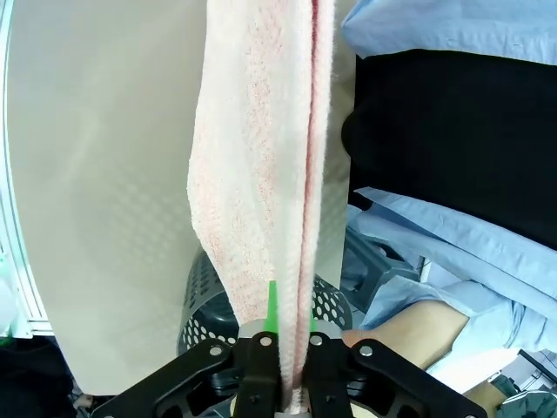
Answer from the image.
The z-distance from the camera to pixel column 124, row 243 is 0.474 metres.
distance from pixel column 85, row 65 to pixel column 334, row 193 is roughly 0.469 metres
The photo places pixel column 85, row 65 at a depth of 0.375 metres.
From the viewpoint of this photo, pixel column 542, row 173 is 0.248 metres away.
Comparing pixel column 444, row 125 with pixel column 334, row 193, the nearer to the camera is pixel column 444, row 125.
Along the camera's viewing axis, pixel column 515, row 71 is 0.256 metres out.
Pixel column 185, row 213 sits 0.489 metres from the camera.
Straight-line distance, pixel column 542, row 173 to pixel column 124, row 243: 0.587 metres.
